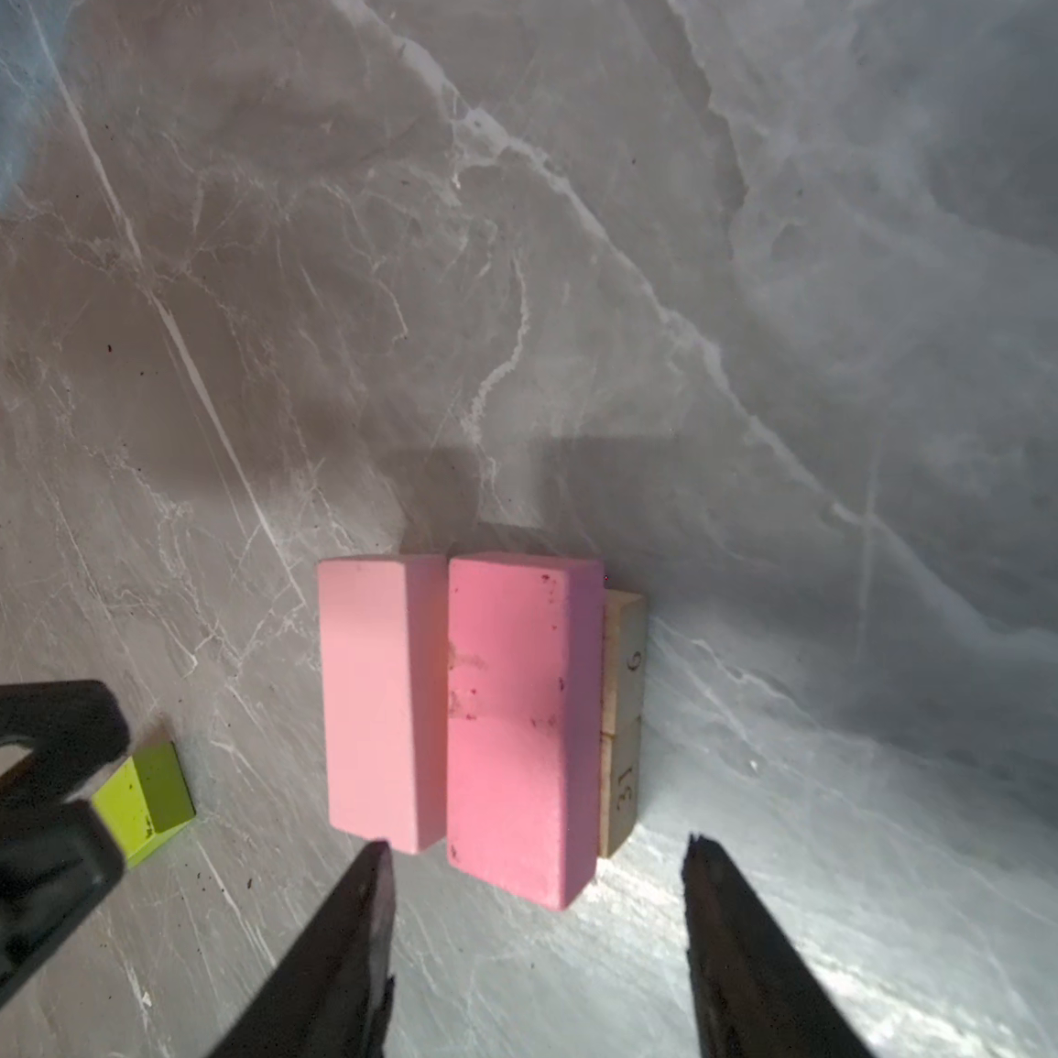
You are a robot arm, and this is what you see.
Q1. I need the bright pink bar near (527, 604) at the lime bar near (142, 802). Do I move it left or right in the picture?
A1. left

Q2. Is the bright pink bar near (527, 604) skinnier than 10 mm? True or false?
A2. false

Q3. If the robot picked up the lime bar near (142, 802) and carried it over to the bright pink bar near (527, 604), would it move up or down in the image?
A3. up

Q4. To end up at the bright pink bar near (527, 604), does the lime bar near (142, 802) have to move farther from the camera or closer to it?
A4. closer

